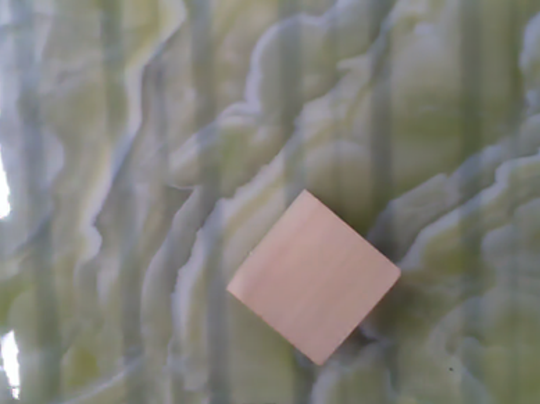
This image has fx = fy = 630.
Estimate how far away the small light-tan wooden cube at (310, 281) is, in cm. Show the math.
Physical span ~ 5.0 cm
Opposite edges: (272, 327), (354, 230)
Apparent span = sqrt((354 - 272)**2 + (327 - 230)**2) = 127 px
Depth = focal length * physical span / apparent span = 630 * 5.0 / 127 = 24.8 cm
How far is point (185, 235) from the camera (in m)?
0.29
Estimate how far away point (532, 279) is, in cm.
29.0
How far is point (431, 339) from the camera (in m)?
0.29
